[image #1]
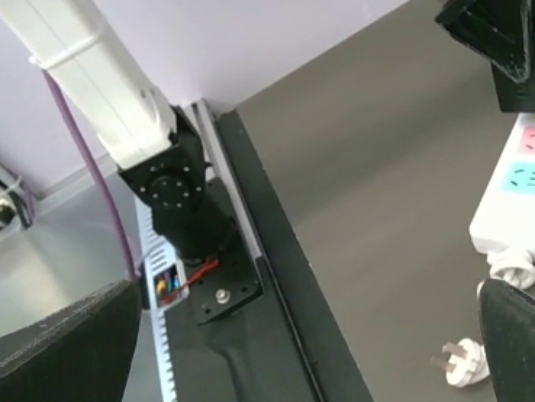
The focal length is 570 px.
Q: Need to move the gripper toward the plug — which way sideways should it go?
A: right
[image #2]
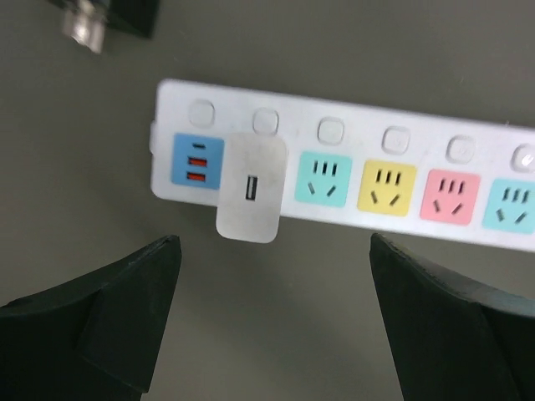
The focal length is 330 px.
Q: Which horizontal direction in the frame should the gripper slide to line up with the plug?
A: left
